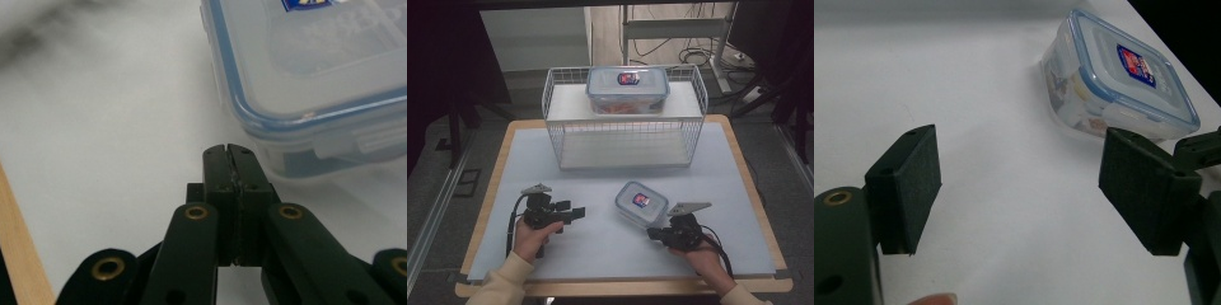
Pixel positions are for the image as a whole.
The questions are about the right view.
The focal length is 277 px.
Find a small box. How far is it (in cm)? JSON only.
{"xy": [1118, 79], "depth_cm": 19.4}
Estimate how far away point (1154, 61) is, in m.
0.239
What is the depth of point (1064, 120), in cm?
22.0
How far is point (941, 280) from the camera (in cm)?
12.3
